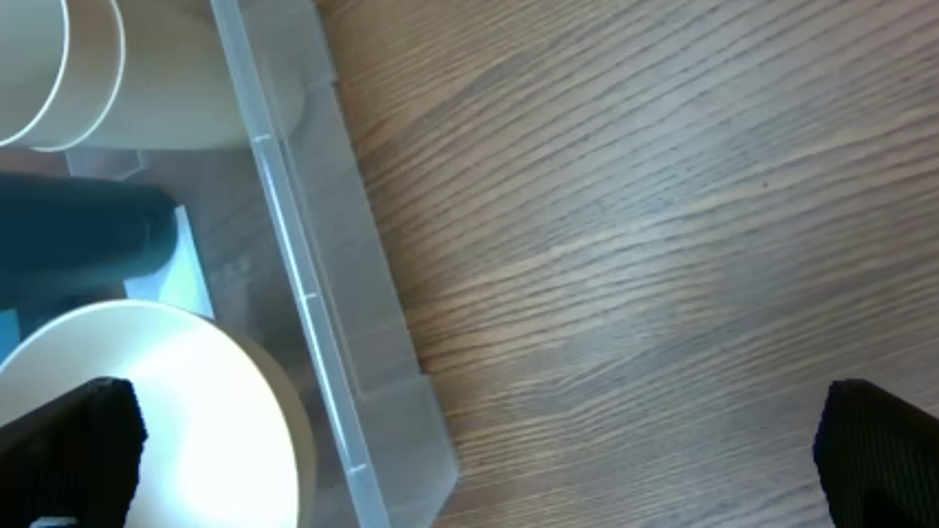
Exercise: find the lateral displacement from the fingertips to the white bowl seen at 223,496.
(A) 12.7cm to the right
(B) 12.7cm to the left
(B)
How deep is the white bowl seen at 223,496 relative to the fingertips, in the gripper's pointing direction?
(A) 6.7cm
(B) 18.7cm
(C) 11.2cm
(B)
